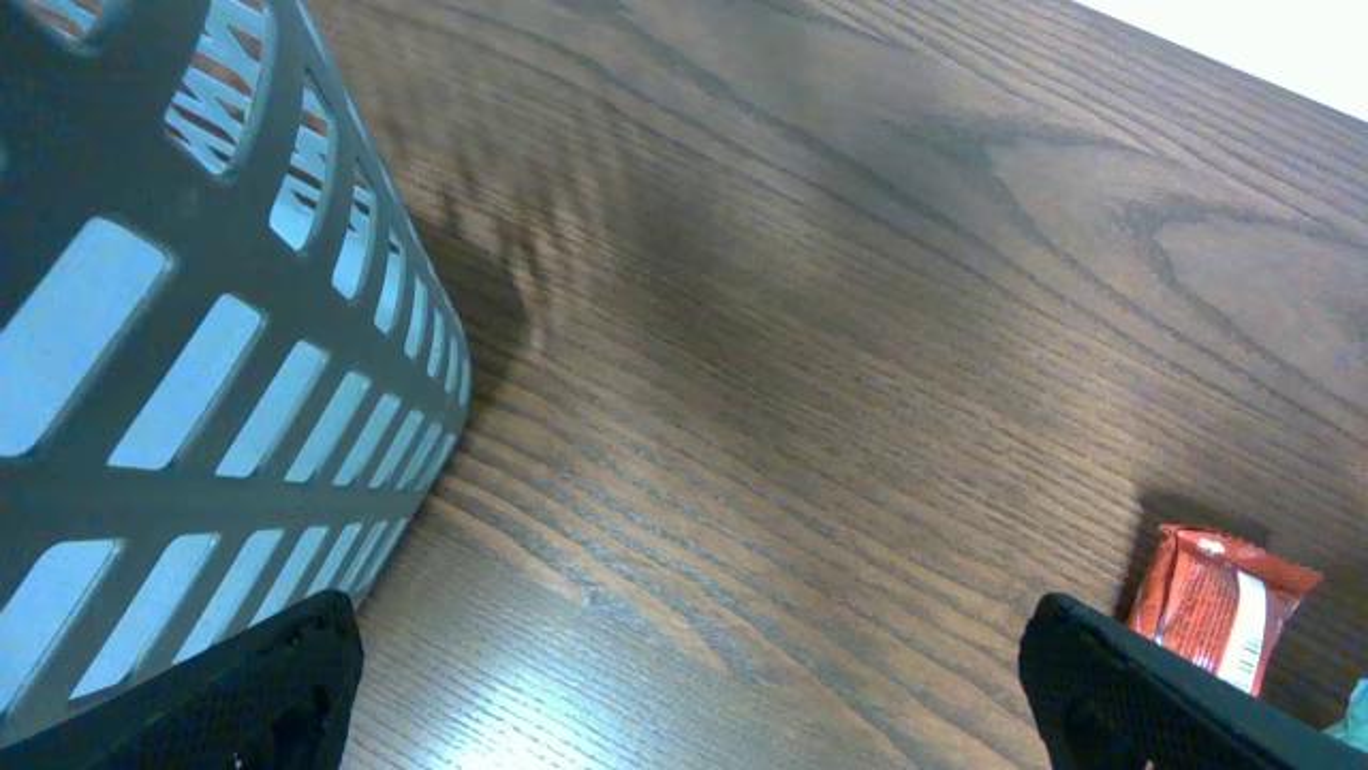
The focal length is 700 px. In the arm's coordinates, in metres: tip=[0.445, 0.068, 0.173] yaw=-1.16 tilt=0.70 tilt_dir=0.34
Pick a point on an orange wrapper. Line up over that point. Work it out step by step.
Orange wrapper: pixel (1223, 591)
Going straight down, the gripper lands at: (657, 587)
Offset right in the image ≈ 0.201 m
Offset up in the image ≈ 0.001 m
Image right, in the arm's axes = (cos(yaw), sin(yaw)) = (cos(-1.16), sin(-1.16)) = (0.399, -0.917)
Image up, in the arm's axes = (-sin(yaw), cos(yaw)) = (0.917, 0.399)
Move = offset right × image right + offset up × image up = 0.201 × (0.399, -0.917) + 0.001 × (0.917, 0.399) = (0.081, -0.184) m
New position = tip + move = (0.445, 0.068) + (0.081, -0.184) = (0.526, -0.116) m
Length of the move = √(0.081² + (-0.184)²) = 0.201 m
Already lined up (within 0.02 m)? 0.201 ≥ 0.02, so no
